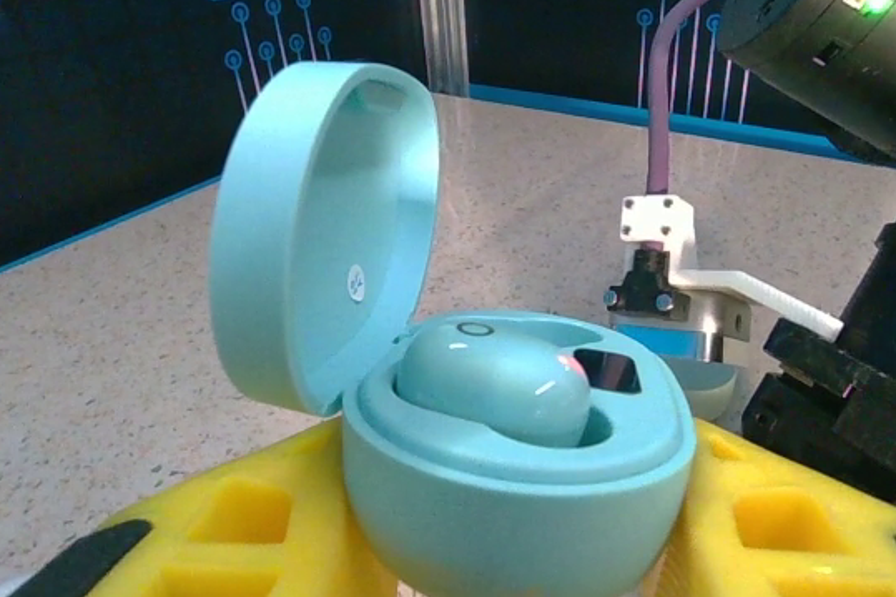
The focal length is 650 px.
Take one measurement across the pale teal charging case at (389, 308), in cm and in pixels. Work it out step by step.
Physical size ≈ 5.7 cm
Edges: (238, 133), (632, 588)
Apparent size = √((632 − 238)² + (588 − 133)²) = 602 px
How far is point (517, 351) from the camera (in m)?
0.07
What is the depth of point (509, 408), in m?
0.06
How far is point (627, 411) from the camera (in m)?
0.07
